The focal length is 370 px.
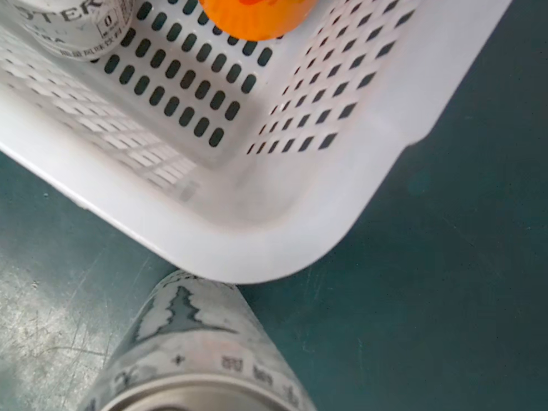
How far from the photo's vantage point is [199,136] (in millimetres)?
206

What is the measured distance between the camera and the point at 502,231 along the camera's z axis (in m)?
0.247

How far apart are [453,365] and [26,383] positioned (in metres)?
0.244

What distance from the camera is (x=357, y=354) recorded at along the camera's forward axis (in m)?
0.224

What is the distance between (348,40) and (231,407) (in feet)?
0.474

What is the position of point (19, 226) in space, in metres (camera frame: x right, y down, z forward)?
(-0.142, 0.010, 0.184)

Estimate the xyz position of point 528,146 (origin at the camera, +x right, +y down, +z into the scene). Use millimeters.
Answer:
(137, -29, 252)

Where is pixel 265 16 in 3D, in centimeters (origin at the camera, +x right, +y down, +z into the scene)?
(-0.6, -8.0, 18.4)

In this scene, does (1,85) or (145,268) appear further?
(145,268)

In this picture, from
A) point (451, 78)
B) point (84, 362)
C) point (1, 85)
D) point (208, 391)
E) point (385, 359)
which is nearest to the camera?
point (208, 391)

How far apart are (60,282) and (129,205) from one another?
5.03 inches

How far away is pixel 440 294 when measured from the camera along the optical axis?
23.7cm

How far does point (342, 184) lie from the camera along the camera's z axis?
115mm

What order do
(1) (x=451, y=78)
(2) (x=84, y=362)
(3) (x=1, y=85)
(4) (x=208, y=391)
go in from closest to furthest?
(4) (x=208, y=391)
(3) (x=1, y=85)
(1) (x=451, y=78)
(2) (x=84, y=362)

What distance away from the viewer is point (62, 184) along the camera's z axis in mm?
93

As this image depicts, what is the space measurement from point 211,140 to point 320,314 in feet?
0.362

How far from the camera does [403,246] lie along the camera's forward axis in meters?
0.233

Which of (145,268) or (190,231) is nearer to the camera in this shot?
(190,231)

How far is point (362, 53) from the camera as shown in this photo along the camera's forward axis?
0.146 meters

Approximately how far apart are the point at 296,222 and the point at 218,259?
0.024m

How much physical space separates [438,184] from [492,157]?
0.108ft

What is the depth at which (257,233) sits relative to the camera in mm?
107

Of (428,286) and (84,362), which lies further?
(428,286)
